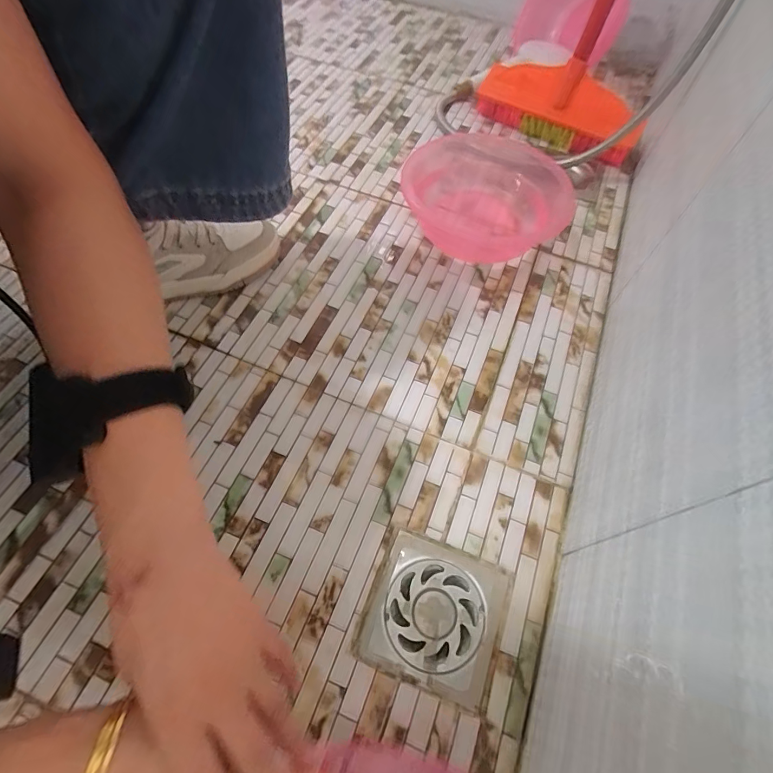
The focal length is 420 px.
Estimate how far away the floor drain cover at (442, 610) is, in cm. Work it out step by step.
Endpoints: (371, 587), (499, 641)
Real size ≈ 11.1 cm
Size in pixels = √((499 − 371)² + (641 − 587)²) = 139 px
Depth = focal length × real size ÷ size in pixels = 420 × 11.1 ÷ 139 = 33.5 cm
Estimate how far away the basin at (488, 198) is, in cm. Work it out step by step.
Endpoints: (402, 195), (576, 195)
Real size ≈ 22.6 cm
Size in pixels = 576 − 402 = 174 px
Depth = focal length × real size ÷ size in pixels = 420 × 22.6 ÷ 174 = 54.6 cm
